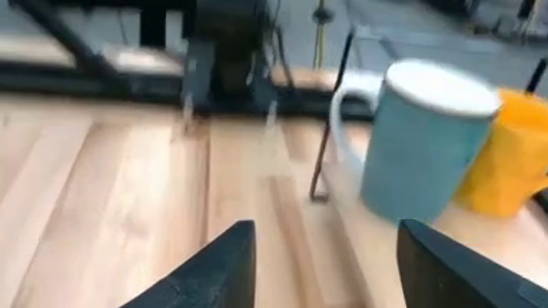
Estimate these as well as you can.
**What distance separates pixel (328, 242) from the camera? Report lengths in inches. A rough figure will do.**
From the lens, pixel (328, 242) is about 17 in away.

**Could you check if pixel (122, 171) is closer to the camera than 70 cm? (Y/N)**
Y

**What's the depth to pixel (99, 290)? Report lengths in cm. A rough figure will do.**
Along the camera's viewing axis, pixel (99, 290) is 35 cm out.

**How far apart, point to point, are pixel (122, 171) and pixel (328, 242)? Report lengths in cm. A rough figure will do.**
The distance of pixel (122, 171) from pixel (328, 242) is about 22 cm.

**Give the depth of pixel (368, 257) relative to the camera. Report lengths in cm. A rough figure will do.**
From the viewpoint of this photo, pixel (368, 257) is 36 cm away.

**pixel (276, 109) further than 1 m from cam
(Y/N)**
N

